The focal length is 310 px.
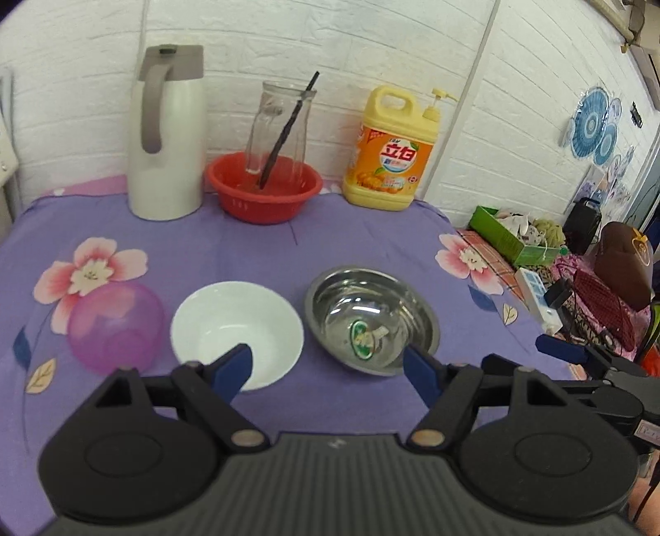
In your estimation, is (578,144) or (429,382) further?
(578,144)

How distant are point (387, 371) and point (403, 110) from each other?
0.45 m

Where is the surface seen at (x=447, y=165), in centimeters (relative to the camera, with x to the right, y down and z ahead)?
(27.4, -27.7, 72.1)

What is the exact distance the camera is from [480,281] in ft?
1.62

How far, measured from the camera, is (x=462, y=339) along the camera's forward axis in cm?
37.9

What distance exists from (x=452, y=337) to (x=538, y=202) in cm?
91.7

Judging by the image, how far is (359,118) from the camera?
0.56m

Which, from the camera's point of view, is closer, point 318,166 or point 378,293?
point 378,293

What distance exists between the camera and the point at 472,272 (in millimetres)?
512

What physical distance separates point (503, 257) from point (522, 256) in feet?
0.19

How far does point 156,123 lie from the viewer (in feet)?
0.92

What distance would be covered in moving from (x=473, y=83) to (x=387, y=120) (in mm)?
299

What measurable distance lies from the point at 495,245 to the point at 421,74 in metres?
0.52

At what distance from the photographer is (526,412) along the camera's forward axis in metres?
0.06

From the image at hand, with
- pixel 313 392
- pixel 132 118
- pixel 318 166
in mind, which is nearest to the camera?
pixel 313 392

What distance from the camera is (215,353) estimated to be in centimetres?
26.2

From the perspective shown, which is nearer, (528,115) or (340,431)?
(340,431)

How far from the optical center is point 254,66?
42.7 centimetres

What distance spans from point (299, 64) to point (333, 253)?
348 mm

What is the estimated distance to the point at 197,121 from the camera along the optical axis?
353 mm

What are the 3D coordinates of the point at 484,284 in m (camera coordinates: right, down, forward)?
(0.250, 0.018, 0.493)

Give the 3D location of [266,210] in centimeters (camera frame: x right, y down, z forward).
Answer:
(-10.6, -9.2, 42.8)

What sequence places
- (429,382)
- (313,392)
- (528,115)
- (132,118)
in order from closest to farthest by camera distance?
(429,382)
(313,392)
(132,118)
(528,115)
